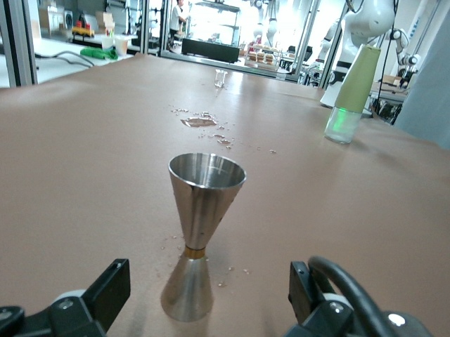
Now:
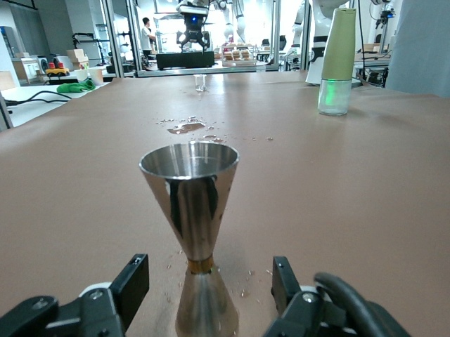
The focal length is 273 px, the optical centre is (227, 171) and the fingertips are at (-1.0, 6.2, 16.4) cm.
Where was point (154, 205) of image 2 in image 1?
[158, 191]
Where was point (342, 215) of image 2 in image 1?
[321, 238]
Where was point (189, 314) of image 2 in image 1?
[175, 290]
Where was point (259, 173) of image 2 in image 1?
[257, 183]
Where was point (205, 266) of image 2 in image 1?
[199, 254]
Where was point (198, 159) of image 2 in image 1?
[213, 169]
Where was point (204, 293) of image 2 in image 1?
[191, 276]
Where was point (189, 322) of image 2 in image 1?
[174, 296]
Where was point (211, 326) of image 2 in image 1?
[190, 303]
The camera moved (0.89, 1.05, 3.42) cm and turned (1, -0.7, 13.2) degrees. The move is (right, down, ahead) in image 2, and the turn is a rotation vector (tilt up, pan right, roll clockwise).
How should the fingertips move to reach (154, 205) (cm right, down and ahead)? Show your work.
Same point in image 1: (158, 191)
Lens distortion: small
Without the rotation = (158, 191) rotated by (-1, 0.7, -13.2) degrees = (168, 211)
Disparity in x = 168 − 154 = 14 px
Pixels from centre = 168 − 227 = -59 px
Depth = (focal length × move right − pixels from centre × move ahead) ÷ disparity = (273 × 0.89 − (-59) × 3.42) ÷ 14 = (242.97 − (-201.78)) ÷ 14 = 444.75 ÷ 14 = 31.8 cm
Right of the camera = (x − centre x) × depth ÷ focal length = (154 − 227) × 31.8 ÷ 273 = -8.5 cm
Down from the camera = (y − centre y) × depth ÷ focal length = (205 − 171) × 31.8 ÷ 273 = 4.0 cm
From the fingertips = (right, down, depth) − fingertips = (-8.5, 4.0, 31.8) − (-1.0, 6.2, 16.4) = (-7.5, -2.2, 15.4) cm
Between the fingers? no
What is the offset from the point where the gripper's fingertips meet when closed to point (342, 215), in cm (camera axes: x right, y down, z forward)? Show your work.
Same point in image 1: (321, 238)
Lens distortion: small
Without the rotation = (321, 238) rotated by (-1, 0.7, -13.2) degrees = (339, 219)
Disparity in y = 219 − 215 = 4 px, too small to triangulate
Depth ≈ 28.3 cm
Right of the camera ≈ 12.1 cm
Down from the camera ≈ 4.6 cm
From the fingertips = (right, down, depth) − fingertips = (12.1, 4.6, 28.3) − (-1.0, 6.2, 16.4) = (13.1, -1.6, 11.9) cm
Between the fingers? no
